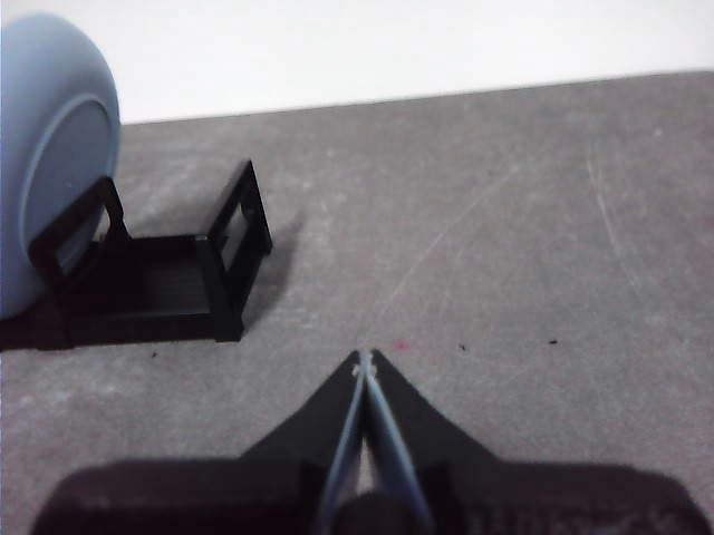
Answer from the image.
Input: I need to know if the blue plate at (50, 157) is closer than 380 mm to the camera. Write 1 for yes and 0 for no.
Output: 1
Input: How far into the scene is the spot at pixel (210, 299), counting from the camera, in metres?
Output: 0.311 m
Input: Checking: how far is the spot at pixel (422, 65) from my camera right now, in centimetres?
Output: 72.7 cm
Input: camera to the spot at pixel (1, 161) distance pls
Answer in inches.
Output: 10.1 in
